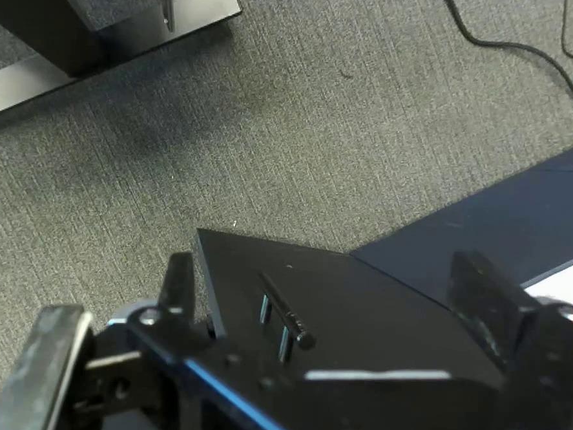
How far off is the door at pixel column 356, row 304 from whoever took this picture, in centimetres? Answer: Its depth is about 57.2 centimetres.
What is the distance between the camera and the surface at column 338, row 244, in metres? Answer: 1.074 metres.
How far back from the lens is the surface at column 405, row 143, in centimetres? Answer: 106.9 centimetres.
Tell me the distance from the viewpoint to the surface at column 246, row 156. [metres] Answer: Estimated at 1.015 metres.
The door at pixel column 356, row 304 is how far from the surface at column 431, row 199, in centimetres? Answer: Best guess: 59.2 centimetres.
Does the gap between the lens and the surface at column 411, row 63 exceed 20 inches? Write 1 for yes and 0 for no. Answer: 1
